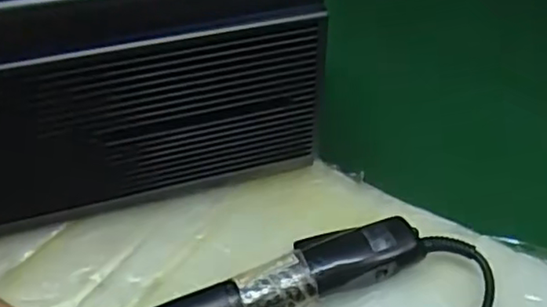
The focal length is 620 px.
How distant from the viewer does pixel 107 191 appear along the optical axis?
434mm

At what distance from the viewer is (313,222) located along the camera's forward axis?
45.9 cm

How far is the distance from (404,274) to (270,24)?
0.197 m

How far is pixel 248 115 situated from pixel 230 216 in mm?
95

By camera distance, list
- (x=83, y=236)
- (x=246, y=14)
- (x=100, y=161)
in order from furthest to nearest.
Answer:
1. (x=83, y=236)
2. (x=100, y=161)
3. (x=246, y=14)

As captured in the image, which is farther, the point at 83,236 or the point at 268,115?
the point at 83,236

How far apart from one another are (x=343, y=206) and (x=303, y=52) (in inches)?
5.36

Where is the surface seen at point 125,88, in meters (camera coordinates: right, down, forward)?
(-0.088, -0.039, 0.377)

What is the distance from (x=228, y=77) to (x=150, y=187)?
4.22 inches

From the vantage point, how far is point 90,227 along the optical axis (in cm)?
47.2

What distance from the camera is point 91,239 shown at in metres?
0.465

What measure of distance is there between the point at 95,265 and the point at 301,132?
0.577 ft

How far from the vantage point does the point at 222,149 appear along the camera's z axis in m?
0.434

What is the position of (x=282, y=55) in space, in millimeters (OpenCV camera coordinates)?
(6, -61, 383)

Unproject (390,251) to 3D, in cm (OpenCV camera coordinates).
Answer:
(7.9, 6.6, 41.0)

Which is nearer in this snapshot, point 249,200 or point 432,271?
point 432,271

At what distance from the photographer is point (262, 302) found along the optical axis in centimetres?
39.0

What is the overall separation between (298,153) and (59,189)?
0.168 m

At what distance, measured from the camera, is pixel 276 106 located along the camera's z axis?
0.413m

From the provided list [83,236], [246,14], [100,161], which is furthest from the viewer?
[83,236]

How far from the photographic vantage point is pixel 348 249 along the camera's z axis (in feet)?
1.348

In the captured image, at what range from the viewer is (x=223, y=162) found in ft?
1.461

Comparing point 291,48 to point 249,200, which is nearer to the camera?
point 291,48
